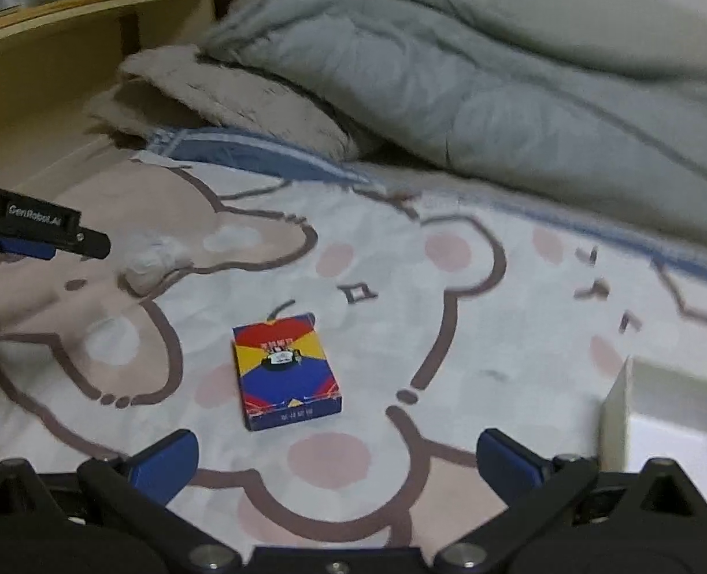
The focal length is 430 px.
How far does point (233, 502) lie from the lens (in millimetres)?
208

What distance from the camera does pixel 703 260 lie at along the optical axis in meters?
0.424

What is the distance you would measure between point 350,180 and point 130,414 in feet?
1.265

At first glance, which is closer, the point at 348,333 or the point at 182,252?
the point at 348,333

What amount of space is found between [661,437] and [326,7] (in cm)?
69.8

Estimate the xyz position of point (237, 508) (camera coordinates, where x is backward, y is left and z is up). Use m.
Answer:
(-0.205, 0.063, -0.119)

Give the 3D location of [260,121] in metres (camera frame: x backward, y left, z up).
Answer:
(-0.565, 0.128, 0.235)

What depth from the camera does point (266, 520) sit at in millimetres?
201

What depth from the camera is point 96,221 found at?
44.0 centimetres

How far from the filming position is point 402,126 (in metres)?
0.581

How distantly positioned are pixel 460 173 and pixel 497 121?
10.1 centimetres

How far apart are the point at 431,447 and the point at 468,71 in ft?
1.923

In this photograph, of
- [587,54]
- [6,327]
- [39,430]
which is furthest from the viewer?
[587,54]

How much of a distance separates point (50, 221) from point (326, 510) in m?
0.227

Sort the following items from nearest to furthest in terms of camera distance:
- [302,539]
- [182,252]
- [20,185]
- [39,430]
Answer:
[302,539]
[39,430]
[182,252]
[20,185]

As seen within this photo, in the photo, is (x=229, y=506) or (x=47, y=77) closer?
(x=229, y=506)

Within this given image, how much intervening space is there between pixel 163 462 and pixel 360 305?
0.869 ft

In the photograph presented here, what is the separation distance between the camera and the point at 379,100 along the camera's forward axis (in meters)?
0.566

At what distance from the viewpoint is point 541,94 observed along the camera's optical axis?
0.580 m

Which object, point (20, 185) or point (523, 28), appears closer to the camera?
point (20, 185)

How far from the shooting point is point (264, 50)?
548 millimetres

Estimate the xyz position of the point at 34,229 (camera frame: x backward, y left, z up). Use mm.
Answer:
(-192, 178, 37)

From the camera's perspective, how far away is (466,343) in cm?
31.4
